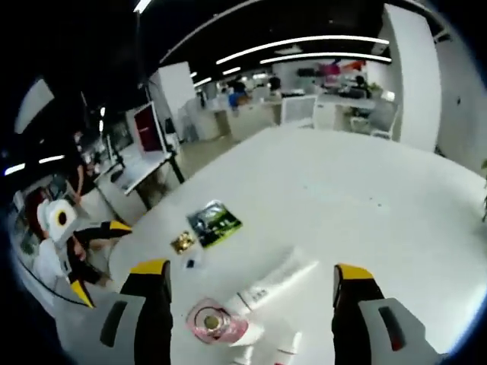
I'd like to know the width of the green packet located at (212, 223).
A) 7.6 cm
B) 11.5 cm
B
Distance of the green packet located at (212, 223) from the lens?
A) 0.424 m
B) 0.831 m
A
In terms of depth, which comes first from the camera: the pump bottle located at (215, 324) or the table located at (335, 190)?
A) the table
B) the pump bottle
B
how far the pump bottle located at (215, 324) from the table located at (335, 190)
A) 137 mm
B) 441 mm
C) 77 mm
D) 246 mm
B
